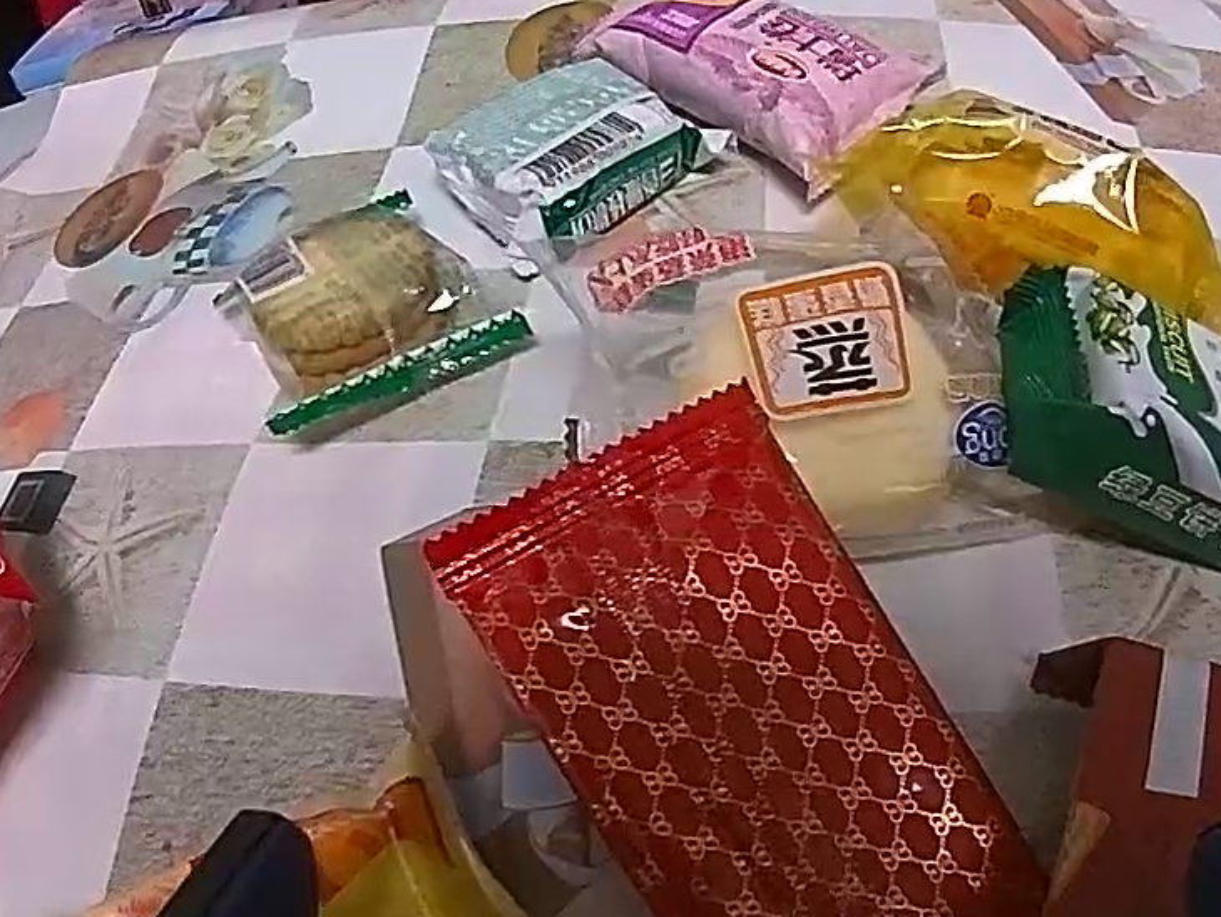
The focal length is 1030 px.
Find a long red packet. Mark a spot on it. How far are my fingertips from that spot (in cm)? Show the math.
Where the fingertips would meet: at (743, 797), depth ≈ 13.1 cm
Long red packet: at (771, 770), depth ≈ 15.1 cm
Forward = object depth - fingertip depth = 15.1 - 13.1 = 2.0 cm
Right of the fingertips ≈ 0.4 cm
Down from the fingertips ≈ 0.1 cm
Distance = √(forward² + right² + down²) = √(2.0² + 0.4² + 0.1²) = 2.0 cm
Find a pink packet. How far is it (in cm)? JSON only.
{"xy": [763, 69], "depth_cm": 27.2}
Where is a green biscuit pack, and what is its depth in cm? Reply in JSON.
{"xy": [1144, 415], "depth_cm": 17.2}
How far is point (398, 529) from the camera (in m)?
0.214
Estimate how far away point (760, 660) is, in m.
0.157
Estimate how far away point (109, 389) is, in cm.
24.8
